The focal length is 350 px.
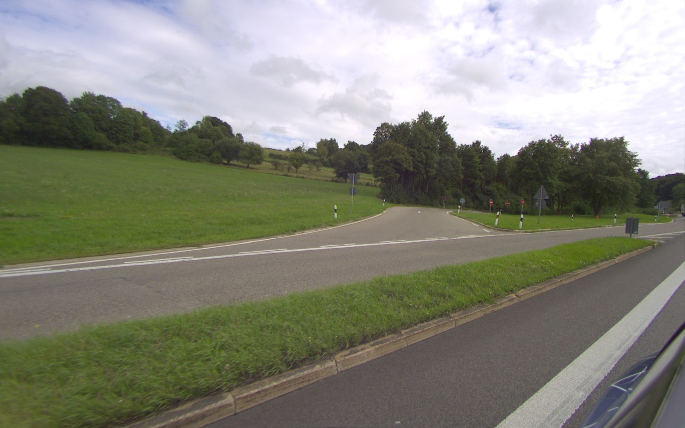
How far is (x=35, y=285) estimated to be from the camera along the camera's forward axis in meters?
6.19

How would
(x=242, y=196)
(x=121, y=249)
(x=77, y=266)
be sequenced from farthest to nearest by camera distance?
(x=242, y=196)
(x=121, y=249)
(x=77, y=266)

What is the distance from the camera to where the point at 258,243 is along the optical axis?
1247 cm

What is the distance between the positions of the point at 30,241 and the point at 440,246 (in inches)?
517

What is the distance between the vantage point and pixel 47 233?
1139 cm

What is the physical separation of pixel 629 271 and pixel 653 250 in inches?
256

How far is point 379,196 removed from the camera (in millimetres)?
63569

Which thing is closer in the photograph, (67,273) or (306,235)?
(67,273)

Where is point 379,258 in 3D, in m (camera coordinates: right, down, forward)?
(1.15, 1.31, 9.87)

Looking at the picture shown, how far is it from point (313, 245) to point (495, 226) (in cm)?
1620

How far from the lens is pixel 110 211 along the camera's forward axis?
1775 centimetres

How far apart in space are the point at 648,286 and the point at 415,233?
11.1 metres

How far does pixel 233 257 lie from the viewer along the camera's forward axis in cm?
948

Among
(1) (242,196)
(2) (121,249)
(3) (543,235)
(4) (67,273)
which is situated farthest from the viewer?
(1) (242,196)

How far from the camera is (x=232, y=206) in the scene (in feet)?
79.4

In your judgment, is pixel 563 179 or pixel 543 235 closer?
pixel 543 235

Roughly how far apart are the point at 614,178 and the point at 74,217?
7819 cm

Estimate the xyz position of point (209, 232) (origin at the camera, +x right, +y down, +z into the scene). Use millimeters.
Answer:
(-5209, 874, 14325)

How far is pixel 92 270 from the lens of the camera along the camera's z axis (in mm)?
7573

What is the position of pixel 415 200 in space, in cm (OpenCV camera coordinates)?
(1553, -187, 7074)

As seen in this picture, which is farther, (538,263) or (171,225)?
(171,225)

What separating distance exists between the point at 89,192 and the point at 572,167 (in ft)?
256

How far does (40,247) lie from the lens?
31.7ft
